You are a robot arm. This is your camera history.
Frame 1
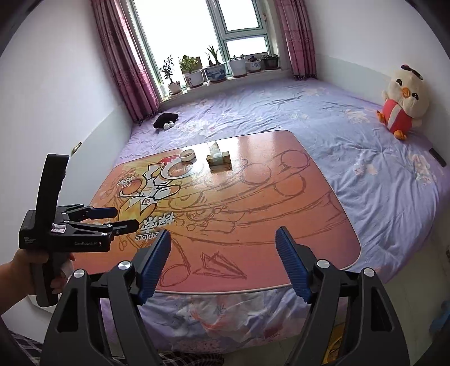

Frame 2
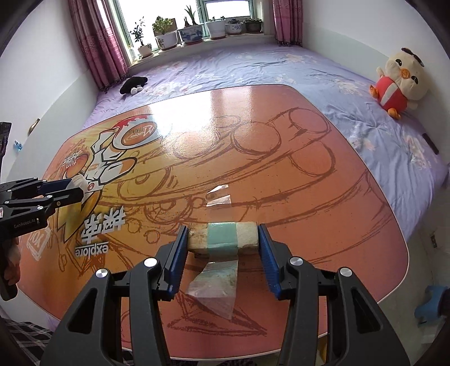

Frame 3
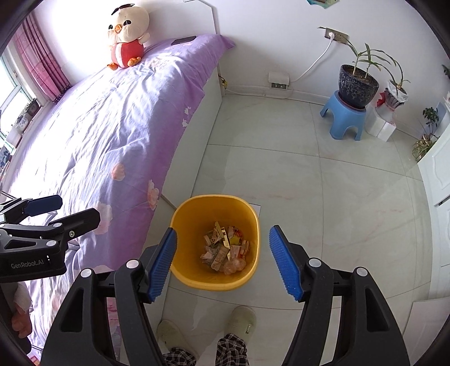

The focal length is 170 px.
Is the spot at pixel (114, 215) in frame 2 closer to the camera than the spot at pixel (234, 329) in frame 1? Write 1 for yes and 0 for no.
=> 1
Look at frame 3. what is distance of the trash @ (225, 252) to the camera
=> 21.4 inches
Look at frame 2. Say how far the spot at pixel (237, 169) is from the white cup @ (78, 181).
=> 8.2 inches
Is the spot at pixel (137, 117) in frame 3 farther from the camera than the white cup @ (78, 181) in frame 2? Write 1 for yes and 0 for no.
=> 1
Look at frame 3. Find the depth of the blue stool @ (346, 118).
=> 30.3 inches
